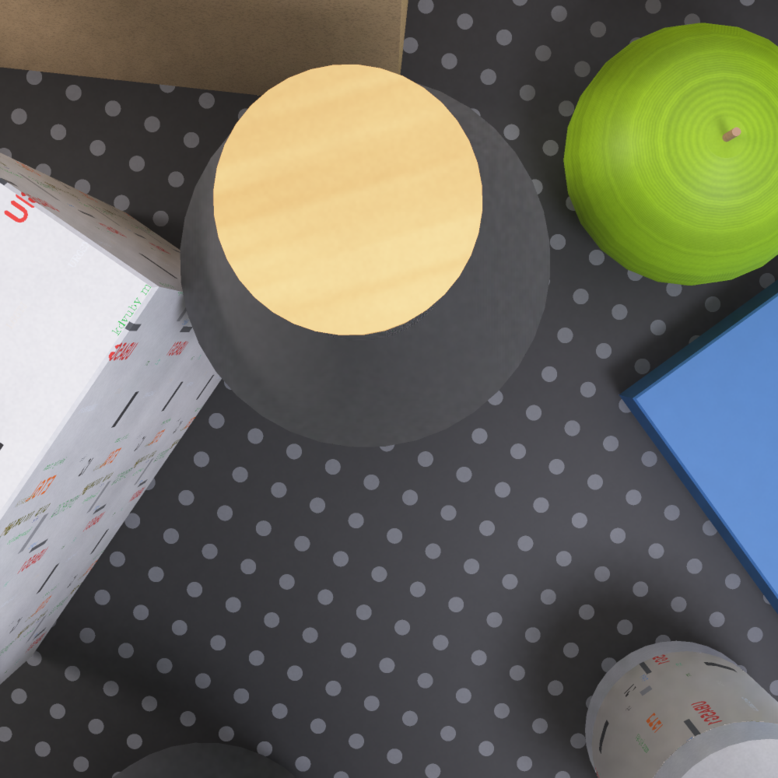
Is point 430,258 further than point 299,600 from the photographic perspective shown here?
No

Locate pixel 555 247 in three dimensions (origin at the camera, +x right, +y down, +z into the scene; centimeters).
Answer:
(5.9, -5.0, 43.7)

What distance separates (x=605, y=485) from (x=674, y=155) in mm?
130

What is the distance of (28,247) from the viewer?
22.5 cm

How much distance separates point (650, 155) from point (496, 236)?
161mm

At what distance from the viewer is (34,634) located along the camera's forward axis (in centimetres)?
40.5

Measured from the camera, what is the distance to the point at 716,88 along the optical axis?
0.36 meters

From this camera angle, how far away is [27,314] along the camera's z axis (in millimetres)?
226

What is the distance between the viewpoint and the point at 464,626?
44.3cm

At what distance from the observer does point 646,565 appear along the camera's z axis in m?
0.44

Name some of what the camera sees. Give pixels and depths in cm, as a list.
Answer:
- bottle (364,253): 13.7 cm

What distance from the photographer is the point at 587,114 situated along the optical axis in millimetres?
382

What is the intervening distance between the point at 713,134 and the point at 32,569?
0.741 feet

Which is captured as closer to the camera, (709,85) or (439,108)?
(439,108)

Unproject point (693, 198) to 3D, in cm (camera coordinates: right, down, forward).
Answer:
(9.0, -5.7, 36.3)

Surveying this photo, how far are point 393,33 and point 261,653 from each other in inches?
8.96

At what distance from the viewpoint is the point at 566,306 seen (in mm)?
438

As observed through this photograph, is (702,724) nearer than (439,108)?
No
